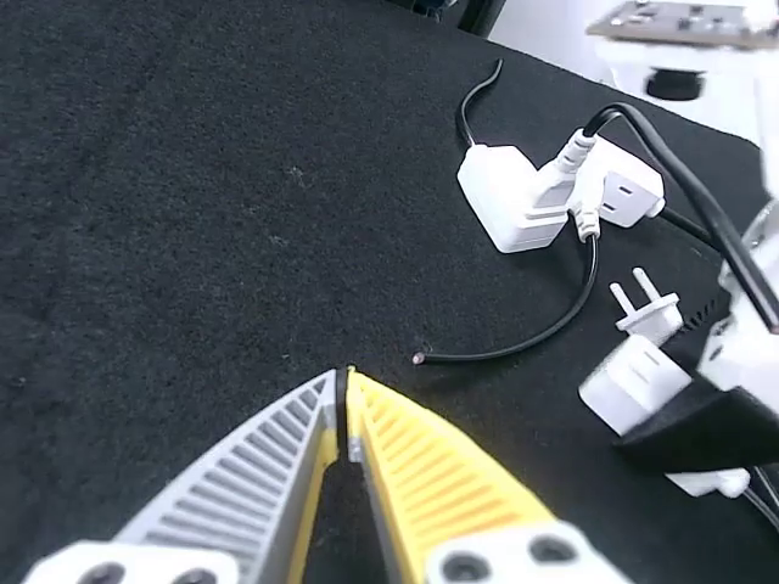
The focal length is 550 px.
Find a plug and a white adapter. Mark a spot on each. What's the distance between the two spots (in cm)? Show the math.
Plug: at (655, 321), depth ≈ 21.6 cm
White adapter: at (517, 201), depth ≈ 22.7 cm
Gap across the image ≈ 7.0 cm
Depth gap = 22.7 − 21.6 = 1.1 cm
Total distance = √(gap across the image² + depth gap²) = √(7.0² + 1.1²) = 7.1 cm
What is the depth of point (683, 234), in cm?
29.5
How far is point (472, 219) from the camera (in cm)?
24.4
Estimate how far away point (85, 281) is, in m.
0.166
